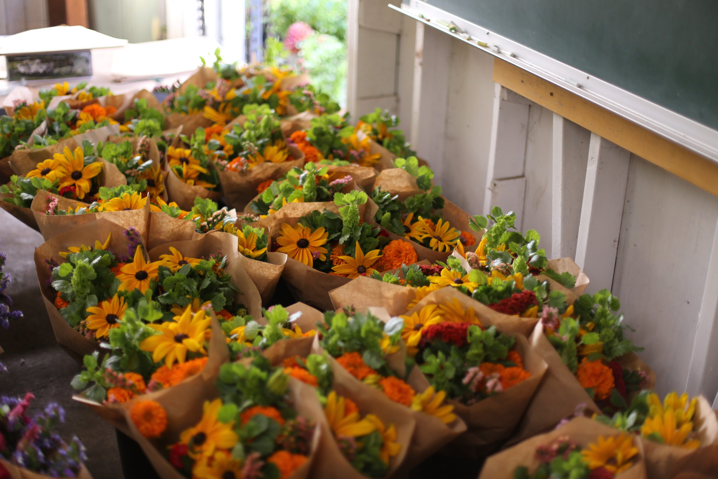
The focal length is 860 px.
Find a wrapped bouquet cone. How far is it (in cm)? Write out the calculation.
Location: (171, 391)
Edge pixels: (103, 419), (227, 352)
Apparent span = √((227 − 103)² + (419 − 352)²) = 141 px
Physical span ≈ 17.3 cm
Depth = focal length × physical span / apparent span = 860 × 17.3 / 141 = 105.5 cm
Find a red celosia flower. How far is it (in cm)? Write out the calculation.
Location: (515, 303)
Edge pixels: (492, 309), (535, 297)
Apparent span = √((535 − 492)² + (309 − 297)²) = 45 px
Physical span ≈ 6.0 cm
Depth = focal length × physical span / apparent span = 860 × 6.0 / 45 = 114.7 cm
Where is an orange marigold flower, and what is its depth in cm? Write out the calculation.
Location: (263, 412)
Edge pixels: (242, 413), (283, 418)
Apparent span = √((283 − 242)² + (418 − 413)²) = 41 px
Physical span ≈ 4.9 cm
Depth = focal length × physical span / apparent span = 860 × 4.9 / 41 = 102.8 cm
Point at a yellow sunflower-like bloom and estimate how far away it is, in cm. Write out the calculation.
Location: (178, 337)
Edge pixels: (148, 352), (210, 319)
Apparent span = √((210 − 148)² + (352 − 319)²) = 70 px
Physical span ≈ 9.1 cm
Depth = focal length × physical span / apparent span = 860 × 9.1 / 70 = 111.8 cm
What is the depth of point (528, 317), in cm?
115.1
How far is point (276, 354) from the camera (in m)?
1.094
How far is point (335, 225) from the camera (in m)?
1.439
